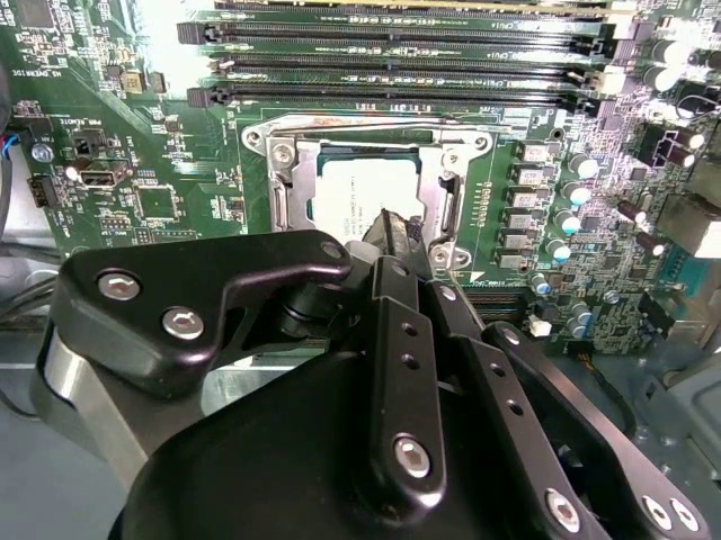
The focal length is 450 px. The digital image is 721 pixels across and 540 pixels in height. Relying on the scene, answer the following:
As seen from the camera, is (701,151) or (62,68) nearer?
(62,68)

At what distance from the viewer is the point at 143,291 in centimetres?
7.3

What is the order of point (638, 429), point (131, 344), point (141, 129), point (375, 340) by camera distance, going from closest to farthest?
point (131, 344)
point (375, 340)
point (141, 129)
point (638, 429)

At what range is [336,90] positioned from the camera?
171mm

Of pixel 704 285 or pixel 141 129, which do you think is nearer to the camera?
pixel 141 129

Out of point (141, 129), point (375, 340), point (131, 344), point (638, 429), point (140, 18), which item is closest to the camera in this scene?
point (131, 344)

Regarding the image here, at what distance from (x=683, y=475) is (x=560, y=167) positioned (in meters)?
0.14

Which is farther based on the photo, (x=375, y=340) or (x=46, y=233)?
(x=46, y=233)

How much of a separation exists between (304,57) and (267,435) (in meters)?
0.14

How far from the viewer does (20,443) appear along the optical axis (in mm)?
195

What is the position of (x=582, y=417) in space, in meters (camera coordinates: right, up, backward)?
(0.048, -0.033, -0.096)

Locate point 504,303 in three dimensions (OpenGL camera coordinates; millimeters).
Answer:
(74, -18, -226)

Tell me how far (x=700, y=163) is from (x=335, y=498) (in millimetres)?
212

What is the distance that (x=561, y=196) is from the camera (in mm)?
199

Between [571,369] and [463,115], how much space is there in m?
0.15

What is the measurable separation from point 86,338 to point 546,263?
0.661 feet

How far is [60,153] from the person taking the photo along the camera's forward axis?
0.602ft

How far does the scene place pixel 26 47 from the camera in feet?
0.54

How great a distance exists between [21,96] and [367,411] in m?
0.19

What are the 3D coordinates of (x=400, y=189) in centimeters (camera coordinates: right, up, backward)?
(1.7, 3.2, -18.6)

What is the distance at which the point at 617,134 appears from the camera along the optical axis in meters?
0.19

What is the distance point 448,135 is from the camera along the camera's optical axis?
0.18 metres

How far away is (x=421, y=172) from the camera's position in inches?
7.16
